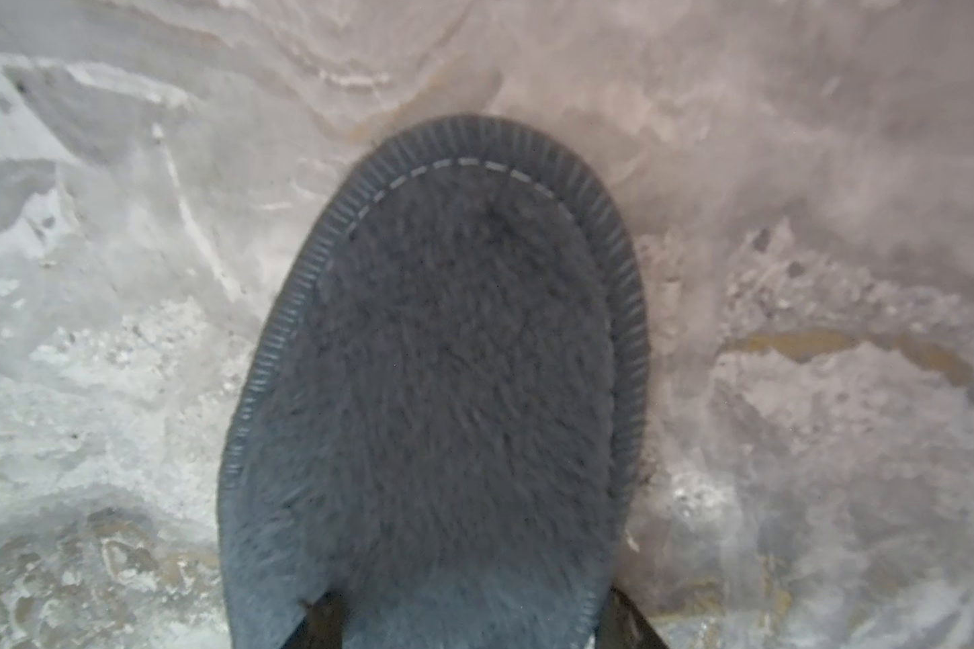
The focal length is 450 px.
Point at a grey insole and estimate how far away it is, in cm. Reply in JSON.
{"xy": [430, 455], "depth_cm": 8.4}
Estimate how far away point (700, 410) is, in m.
0.081
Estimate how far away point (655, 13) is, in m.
0.065
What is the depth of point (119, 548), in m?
0.120
